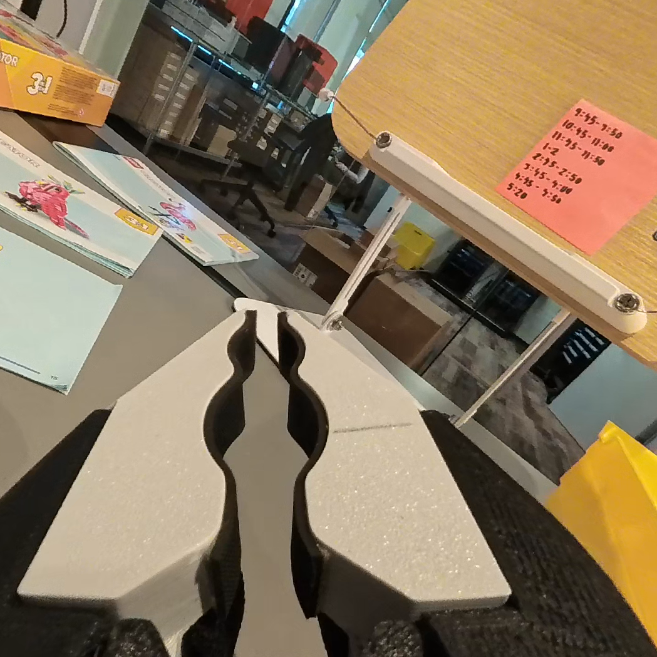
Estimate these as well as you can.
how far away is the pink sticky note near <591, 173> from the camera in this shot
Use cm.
Approximately 35.6 cm.
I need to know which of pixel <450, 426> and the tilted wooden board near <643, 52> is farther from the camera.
Farther: the tilted wooden board near <643, 52>
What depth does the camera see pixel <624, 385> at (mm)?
Its depth is about 4203 mm.
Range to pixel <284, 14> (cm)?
It's 518.8 cm away.
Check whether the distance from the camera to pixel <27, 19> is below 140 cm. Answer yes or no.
yes
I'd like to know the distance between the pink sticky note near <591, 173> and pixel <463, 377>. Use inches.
I'd say 140.7 in.
